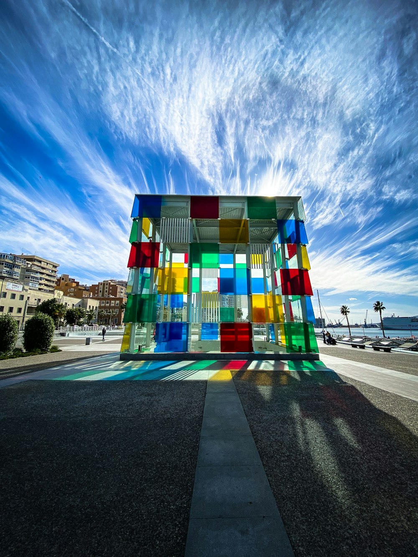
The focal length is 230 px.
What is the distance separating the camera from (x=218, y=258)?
669 inches

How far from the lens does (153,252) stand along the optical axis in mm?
15672

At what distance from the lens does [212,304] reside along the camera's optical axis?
17.5 metres

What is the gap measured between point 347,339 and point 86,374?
39.6 meters

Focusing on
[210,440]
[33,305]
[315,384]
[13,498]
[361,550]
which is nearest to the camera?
[361,550]

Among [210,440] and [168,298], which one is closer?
[210,440]

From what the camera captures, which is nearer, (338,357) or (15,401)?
(15,401)

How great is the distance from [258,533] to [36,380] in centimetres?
1003

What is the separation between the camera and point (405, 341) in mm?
44938

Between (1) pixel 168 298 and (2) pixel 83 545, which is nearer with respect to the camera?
(2) pixel 83 545

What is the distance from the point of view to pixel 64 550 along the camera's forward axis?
2.28 metres

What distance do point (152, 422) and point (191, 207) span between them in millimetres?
13465

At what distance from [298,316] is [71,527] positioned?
48.8ft

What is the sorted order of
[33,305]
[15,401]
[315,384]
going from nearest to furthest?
[15,401], [315,384], [33,305]

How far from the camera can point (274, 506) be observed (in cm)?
288

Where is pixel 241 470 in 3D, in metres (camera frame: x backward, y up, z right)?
(-3.63, -3.05, 0.52)

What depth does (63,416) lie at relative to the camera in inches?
223

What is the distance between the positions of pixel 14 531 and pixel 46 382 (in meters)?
7.74

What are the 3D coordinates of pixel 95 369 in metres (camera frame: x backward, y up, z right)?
(-11.61, -4.63, -5.79)

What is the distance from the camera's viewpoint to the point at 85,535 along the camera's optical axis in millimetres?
2461

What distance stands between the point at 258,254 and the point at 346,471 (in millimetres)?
16684

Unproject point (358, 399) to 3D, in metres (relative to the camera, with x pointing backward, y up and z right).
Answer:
(-6.98, -3.71, 4.57)

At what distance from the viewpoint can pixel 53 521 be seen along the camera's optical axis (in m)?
2.65
